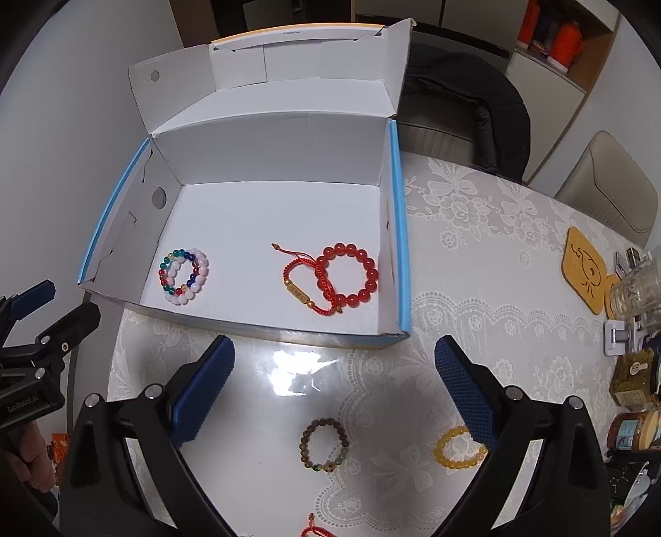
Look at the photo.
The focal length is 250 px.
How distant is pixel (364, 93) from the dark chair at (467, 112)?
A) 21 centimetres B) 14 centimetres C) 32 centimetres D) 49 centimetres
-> A)
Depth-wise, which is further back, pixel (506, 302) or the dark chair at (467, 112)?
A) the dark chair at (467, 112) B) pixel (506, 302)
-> A)
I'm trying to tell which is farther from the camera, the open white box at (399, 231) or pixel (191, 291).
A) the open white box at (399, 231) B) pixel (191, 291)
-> B)
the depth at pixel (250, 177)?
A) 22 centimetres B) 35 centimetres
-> B)
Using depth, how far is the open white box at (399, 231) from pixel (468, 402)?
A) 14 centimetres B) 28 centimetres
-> A)
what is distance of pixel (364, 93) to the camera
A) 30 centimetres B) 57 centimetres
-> A)
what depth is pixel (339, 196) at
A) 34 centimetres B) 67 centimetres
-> A)
